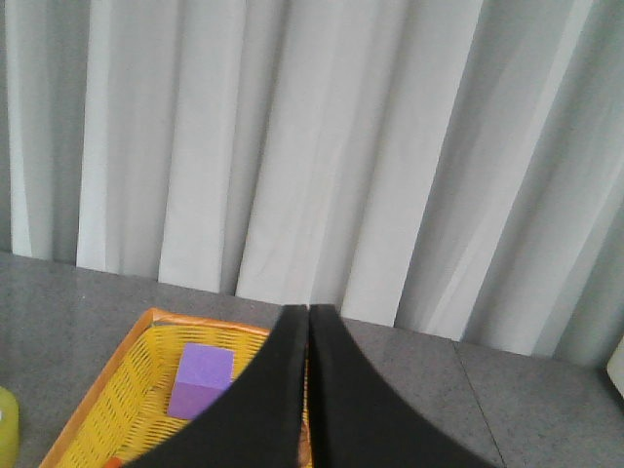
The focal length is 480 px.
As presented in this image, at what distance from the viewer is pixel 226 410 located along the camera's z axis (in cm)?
6.9

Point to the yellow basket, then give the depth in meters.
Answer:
[97,391], 0.483 meters

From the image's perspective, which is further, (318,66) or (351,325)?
(351,325)

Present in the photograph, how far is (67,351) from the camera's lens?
625 millimetres

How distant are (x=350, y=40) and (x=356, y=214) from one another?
0.269 m

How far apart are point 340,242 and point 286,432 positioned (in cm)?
74.6

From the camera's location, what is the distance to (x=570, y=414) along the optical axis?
73.1cm

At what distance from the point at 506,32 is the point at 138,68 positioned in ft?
1.698

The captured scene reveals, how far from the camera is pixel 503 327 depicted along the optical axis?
84.4cm

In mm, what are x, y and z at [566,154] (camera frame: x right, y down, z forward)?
(387, -102, 726)

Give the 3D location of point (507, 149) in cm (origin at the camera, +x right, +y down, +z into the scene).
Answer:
(28.6, -10.5, 69.5)

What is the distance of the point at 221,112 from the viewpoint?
0.691 m

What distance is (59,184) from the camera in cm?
78.8

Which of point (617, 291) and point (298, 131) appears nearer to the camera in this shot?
point (298, 131)

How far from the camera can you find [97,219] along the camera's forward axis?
2.537 ft

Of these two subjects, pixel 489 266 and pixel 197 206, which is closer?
pixel 197 206

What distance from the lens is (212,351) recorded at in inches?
22.65
